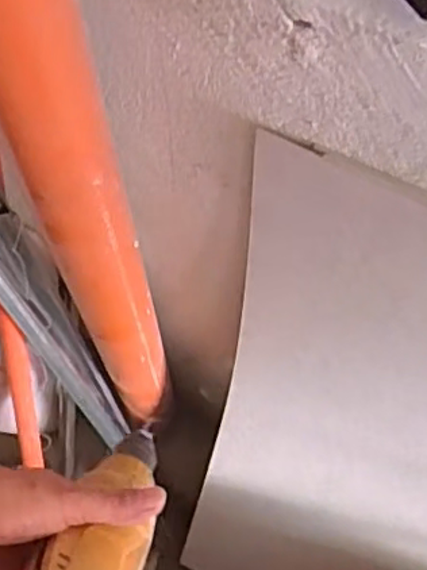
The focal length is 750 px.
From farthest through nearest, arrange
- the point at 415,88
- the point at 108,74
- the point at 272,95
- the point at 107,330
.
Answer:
the point at 107,330 > the point at 108,74 > the point at 272,95 > the point at 415,88

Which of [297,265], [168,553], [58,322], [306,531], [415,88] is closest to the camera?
[415,88]

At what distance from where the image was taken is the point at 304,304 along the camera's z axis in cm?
95.1

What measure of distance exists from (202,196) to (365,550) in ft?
2.590

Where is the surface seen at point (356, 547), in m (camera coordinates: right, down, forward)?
(0.254, 0.470, 1.355)

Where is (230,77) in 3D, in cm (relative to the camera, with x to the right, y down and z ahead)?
(1.5, -18.5, 67.4)

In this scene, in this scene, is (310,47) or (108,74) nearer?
(310,47)

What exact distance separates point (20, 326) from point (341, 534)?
26.60 inches

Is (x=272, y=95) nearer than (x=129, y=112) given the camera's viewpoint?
Yes

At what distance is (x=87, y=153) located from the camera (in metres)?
0.688

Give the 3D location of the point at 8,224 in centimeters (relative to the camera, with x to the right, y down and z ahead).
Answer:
(-30.5, -9.0, 111.0)

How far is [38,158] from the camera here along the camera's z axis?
2.212ft

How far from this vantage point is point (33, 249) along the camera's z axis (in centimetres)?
118.8

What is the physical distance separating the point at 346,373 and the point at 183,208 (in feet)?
1.053

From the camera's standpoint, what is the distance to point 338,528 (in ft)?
4.418

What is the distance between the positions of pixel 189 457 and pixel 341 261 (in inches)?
37.65

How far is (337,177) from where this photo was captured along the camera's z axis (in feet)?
2.305

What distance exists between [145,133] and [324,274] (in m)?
0.259

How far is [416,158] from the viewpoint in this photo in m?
0.641

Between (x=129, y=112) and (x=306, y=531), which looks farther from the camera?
(x=306, y=531)

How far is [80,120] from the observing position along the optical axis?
0.652m

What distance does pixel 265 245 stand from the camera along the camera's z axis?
0.892m

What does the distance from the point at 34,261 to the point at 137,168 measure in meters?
0.367
